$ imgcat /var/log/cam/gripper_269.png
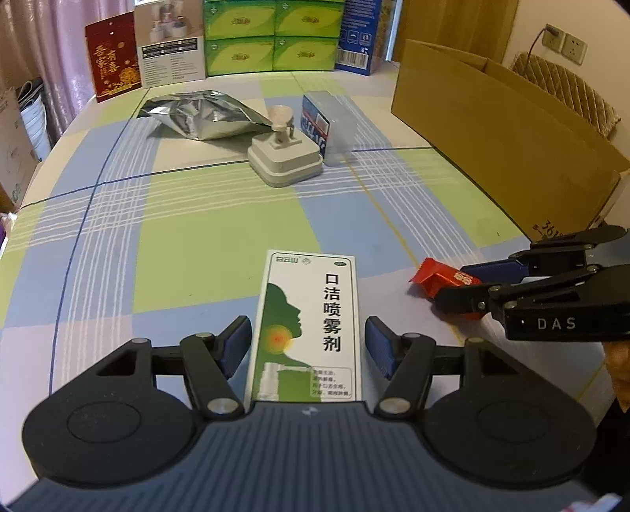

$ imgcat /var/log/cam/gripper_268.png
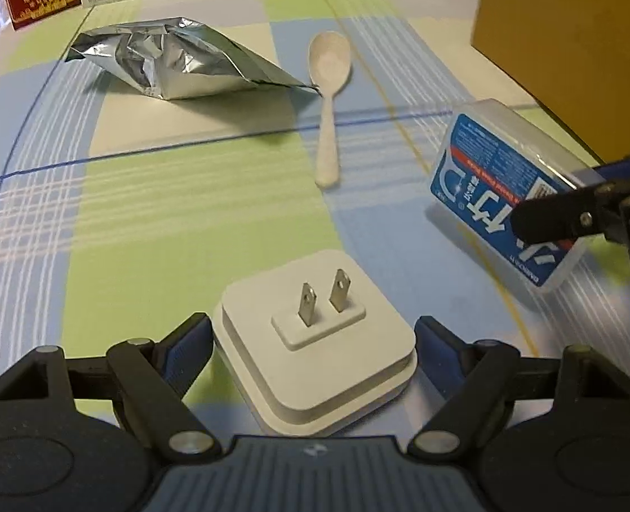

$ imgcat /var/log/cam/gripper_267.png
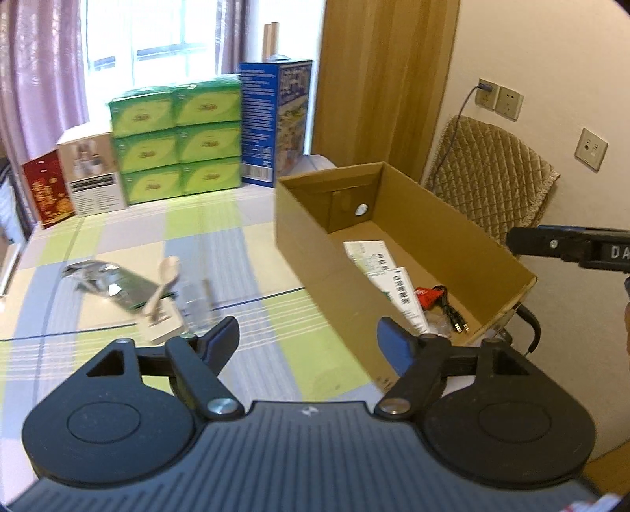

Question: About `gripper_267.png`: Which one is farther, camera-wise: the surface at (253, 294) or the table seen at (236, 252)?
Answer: table seen at (236, 252)

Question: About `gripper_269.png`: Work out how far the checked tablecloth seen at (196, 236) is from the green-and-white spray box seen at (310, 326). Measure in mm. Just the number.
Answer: 143

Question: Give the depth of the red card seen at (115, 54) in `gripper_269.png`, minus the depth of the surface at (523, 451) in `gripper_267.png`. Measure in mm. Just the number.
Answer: 329

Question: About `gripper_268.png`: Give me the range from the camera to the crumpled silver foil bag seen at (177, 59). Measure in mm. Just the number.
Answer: 252

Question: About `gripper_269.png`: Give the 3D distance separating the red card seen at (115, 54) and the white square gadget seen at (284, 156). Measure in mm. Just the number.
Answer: 448

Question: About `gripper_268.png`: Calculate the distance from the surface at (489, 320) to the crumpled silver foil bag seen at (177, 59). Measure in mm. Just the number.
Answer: 250

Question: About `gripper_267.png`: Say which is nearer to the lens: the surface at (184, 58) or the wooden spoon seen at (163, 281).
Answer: wooden spoon seen at (163, 281)

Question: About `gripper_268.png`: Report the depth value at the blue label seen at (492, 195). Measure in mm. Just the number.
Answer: 174

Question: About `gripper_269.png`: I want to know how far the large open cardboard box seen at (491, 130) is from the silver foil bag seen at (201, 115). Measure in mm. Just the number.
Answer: 333

